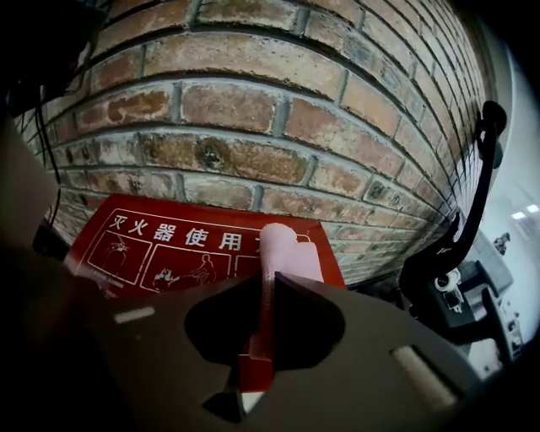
Q: How far back from the lens is pixel <245, 227>? Answer in meters. Number only.
A: 0.156
Q: What depth would a depth sensor at the camera report for pixel <332, 195>? Answer in meters. Number only.
A: 0.201
Q: please estimate depth for pixel <256, 253>
Answer in meters. Number only.
A: 0.132
Q: Who is nearer to the camera, pixel <234, 192> or pixel <207, 163>?
A: pixel <207, 163>
Q: If I'm looking through this camera, how far away is pixel <229, 192>? Answer in meters. Number only.
A: 0.180
Q: Quick sanity check: pixel <267, 135> more than 0.19 meters out from the camera? Write 1 for yes and 0 for no.
A: 0
Q: What distance is there between pixel <267, 135> and pixel <207, 163>? Answer in meters. Number only.
A: 0.083
